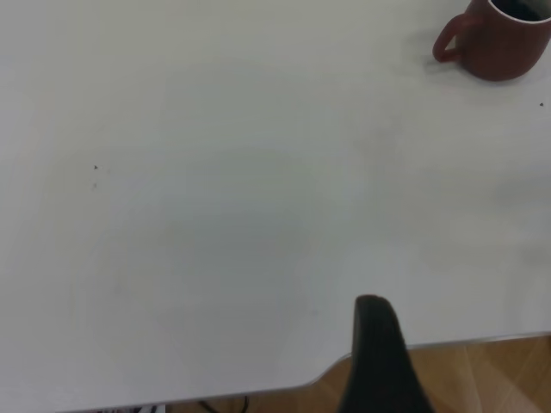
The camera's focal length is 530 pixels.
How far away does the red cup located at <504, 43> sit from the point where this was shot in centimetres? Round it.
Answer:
53
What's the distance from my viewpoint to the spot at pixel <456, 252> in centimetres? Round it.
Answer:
50
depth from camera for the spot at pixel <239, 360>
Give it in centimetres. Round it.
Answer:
45
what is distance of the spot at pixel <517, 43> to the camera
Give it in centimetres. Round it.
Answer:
52
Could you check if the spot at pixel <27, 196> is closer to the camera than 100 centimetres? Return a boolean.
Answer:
True
